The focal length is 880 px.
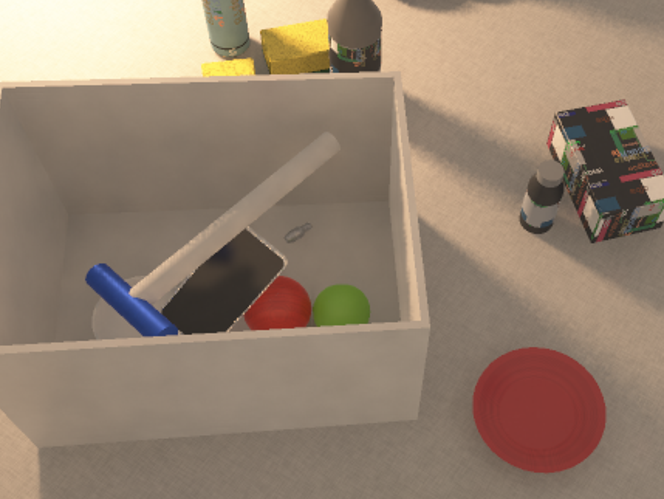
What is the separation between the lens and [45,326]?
98.6cm

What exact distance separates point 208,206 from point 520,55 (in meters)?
0.49

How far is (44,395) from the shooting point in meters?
0.84

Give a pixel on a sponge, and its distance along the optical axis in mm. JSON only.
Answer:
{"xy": [297, 48], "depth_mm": 1193}

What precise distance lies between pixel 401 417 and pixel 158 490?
264mm

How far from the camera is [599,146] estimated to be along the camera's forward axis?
1068 mm

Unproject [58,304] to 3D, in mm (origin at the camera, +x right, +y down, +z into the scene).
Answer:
(-307, 64, 1035)

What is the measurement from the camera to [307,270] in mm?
1053

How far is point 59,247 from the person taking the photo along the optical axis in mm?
1059

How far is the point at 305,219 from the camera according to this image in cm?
109.3

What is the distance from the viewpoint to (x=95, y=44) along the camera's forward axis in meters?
1.26

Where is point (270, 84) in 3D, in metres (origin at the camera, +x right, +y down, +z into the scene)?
(-0.061, -0.167, 0.927)

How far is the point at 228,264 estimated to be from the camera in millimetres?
939
